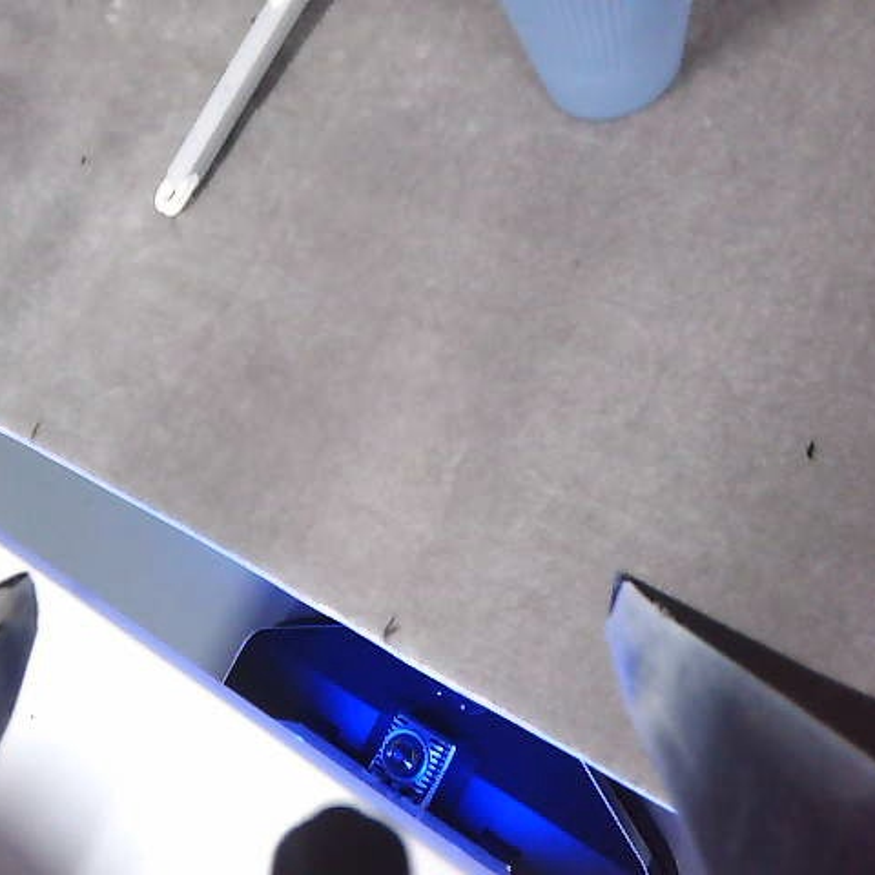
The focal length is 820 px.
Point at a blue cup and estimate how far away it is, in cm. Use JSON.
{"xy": [607, 55], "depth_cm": 29.4}
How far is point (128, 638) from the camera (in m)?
0.36
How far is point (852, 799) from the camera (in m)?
0.08
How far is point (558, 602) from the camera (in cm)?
29.7
